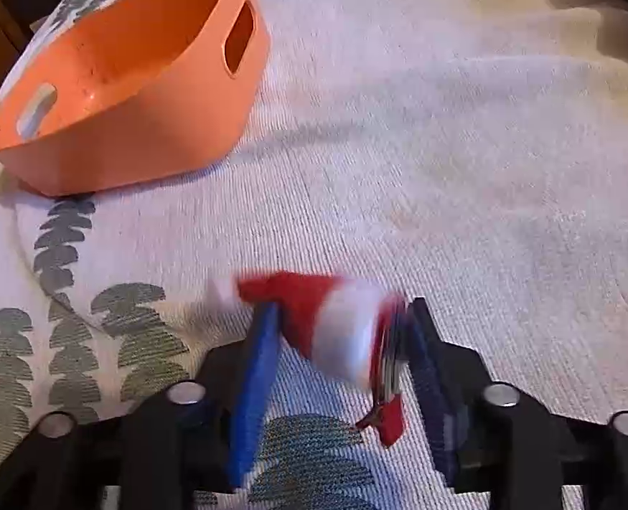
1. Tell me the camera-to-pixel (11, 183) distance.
29.7 centimetres
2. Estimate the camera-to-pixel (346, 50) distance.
25.3 centimetres
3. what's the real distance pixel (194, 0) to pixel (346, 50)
11.7 centimetres
